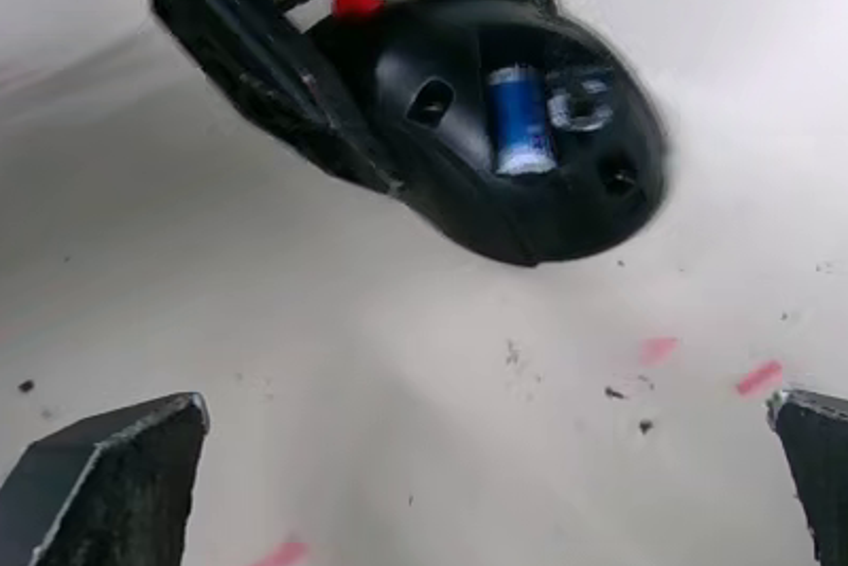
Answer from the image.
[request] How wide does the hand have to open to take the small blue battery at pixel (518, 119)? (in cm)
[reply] 1.2 cm.
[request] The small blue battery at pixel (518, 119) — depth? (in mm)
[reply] 177 mm.
